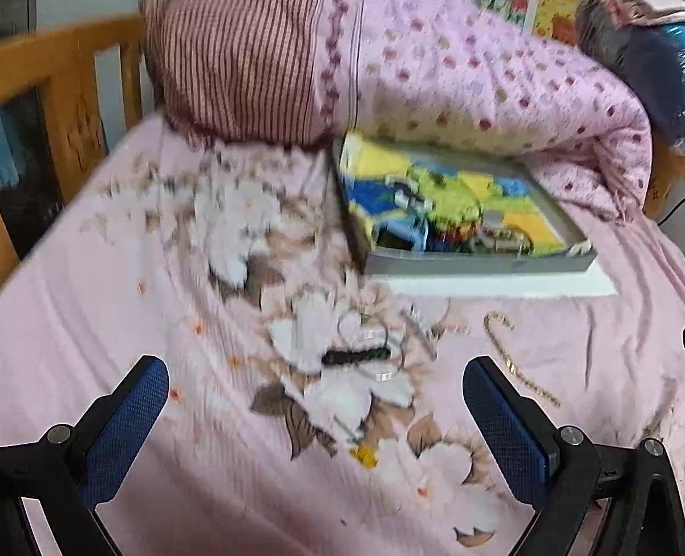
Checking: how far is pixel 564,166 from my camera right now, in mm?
546 mm

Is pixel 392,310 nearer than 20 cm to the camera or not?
no

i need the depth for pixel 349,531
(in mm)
167 mm

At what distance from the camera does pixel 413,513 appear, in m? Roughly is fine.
0.18 m

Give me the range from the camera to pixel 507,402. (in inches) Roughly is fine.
3 in

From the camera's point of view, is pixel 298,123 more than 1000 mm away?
no

